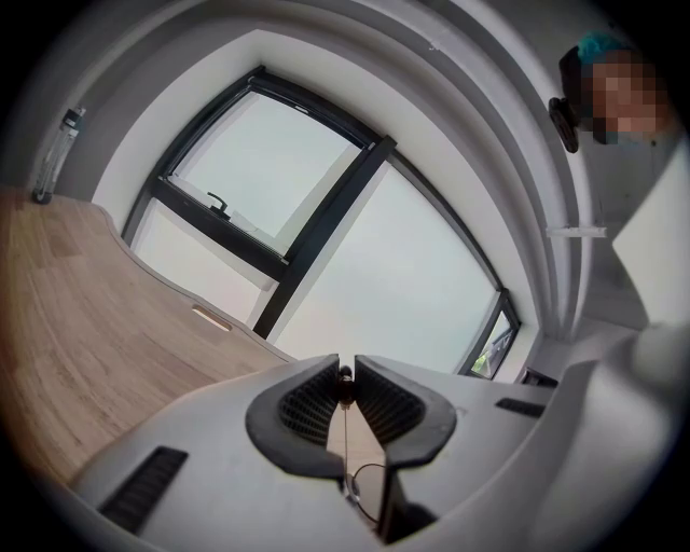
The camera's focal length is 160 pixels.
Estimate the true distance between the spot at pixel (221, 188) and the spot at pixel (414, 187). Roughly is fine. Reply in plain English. The spot at pixel (221, 188) and the spot at pixel (414, 187) are 110 cm apart.
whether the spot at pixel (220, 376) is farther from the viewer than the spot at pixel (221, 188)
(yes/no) No
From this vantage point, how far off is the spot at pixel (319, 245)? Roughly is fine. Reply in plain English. The distance between the camera and the spot at pixel (319, 245) comes out to 70 cm.
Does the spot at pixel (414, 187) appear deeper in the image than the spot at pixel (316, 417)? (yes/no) Yes
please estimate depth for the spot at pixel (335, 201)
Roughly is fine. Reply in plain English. The camera sees the spot at pixel (335, 201) at a depth of 69 cm.
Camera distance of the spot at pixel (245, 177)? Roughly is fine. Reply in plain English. Measured from the camera, the spot at pixel (245, 177) is 66 cm away.
